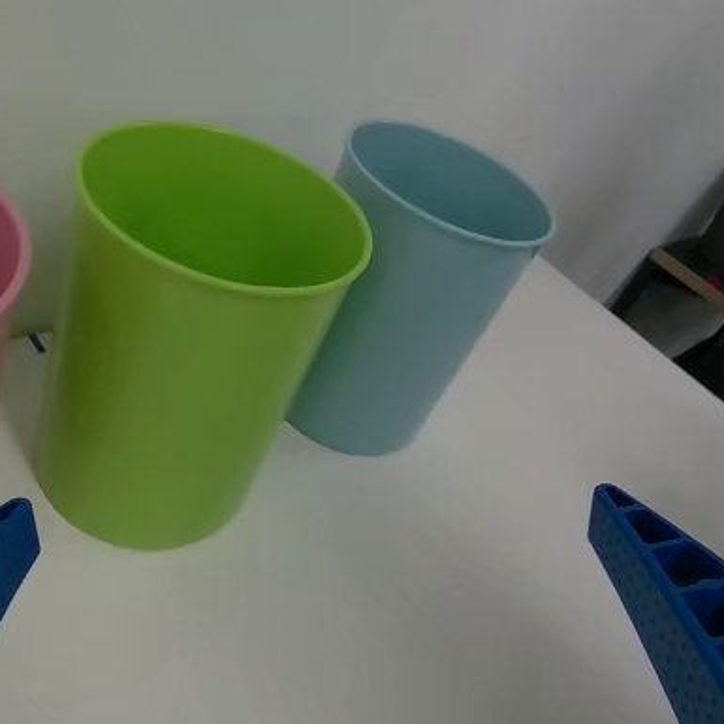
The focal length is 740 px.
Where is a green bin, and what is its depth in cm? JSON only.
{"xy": [192, 298], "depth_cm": 34.2}
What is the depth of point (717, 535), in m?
0.665
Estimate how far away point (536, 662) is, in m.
0.495
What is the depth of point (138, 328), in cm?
36.2
